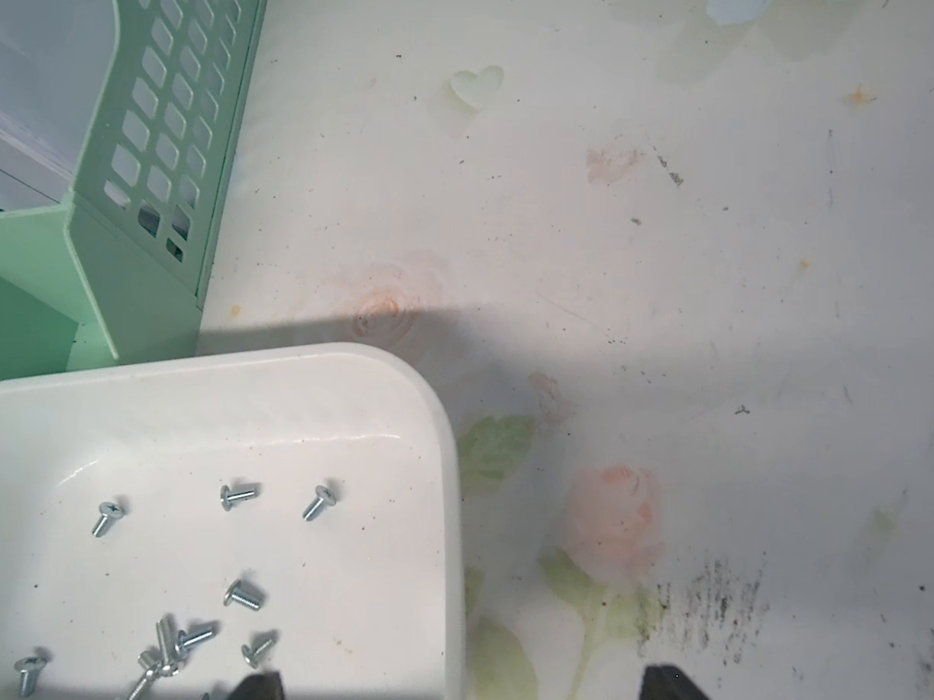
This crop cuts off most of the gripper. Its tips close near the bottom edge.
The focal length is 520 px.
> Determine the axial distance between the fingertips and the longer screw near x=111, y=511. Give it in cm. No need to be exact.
Around 15 centimeters
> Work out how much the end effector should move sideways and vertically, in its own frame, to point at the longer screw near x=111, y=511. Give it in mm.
Left 177 millimeters and down 84 millimeters
